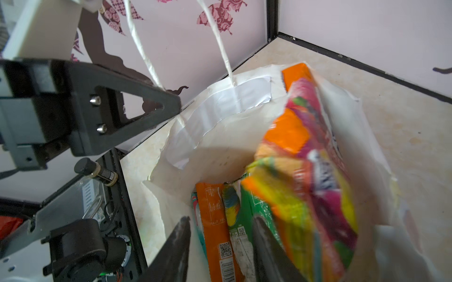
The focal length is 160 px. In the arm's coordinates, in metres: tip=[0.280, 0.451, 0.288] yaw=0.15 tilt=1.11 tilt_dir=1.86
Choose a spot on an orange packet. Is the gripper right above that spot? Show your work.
Orange packet: at (225, 271)
Where the gripper would land: (246, 241)
Offset right in the image ~ -0.032 m
Offset up in the image ~ -0.027 m
Image right, in the arm's axes = (cos(yaw), sin(yaw)) = (cos(0.15), sin(0.15)) = (0.989, 0.149)
Image up, in the arm's axes = (-sin(yaw), cos(yaw)) = (-0.149, 0.989)
Move = offset right * image right + offset up * image up = -0.032 * (0.989, 0.149) + (-0.027) * (-0.149, 0.989) = (-0.028, -0.031) m
Goal = tip + move = (0.280, 0.451) + (-0.028, -0.031) = (0.252, 0.420) m
Length of the move = sqrt((-0.028)**2 + (-0.031)**2) = 0.042 m
Lined up (within 0.02 m)? 0.042 >= 0.02, so no
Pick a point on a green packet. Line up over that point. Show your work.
Green packet: at (240, 218)
Where the gripper would land: (246, 241)
Offset right in the image ~ -0.005 m
Offset up in the image ~ 0.021 m
Image right, in the arm's axes = (cos(yaw), sin(yaw)) = (cos(0.15), sin(0.15)) = (0.989, 0.149)
Image up, in the arm's axes = (-sin(yaw), cos(yaw)) = (-0.149, 0.989)
Move = offset right * image right + offset up * image up = -0.005 * (0.989, 0.149) + 0.021 * (-0.149, 0.989) = (-0.008, 0.020) m
Goal = tip + move = (0.280, 0.451) + (-0.008, 0.020) = (0.272, 0.471) m
Length of the move = sqrt((-0.008)**2 + 0.020**2) = 0.022 m
Lined up before moving (within 0.02 m)? 0.022 >= 0.02, so no
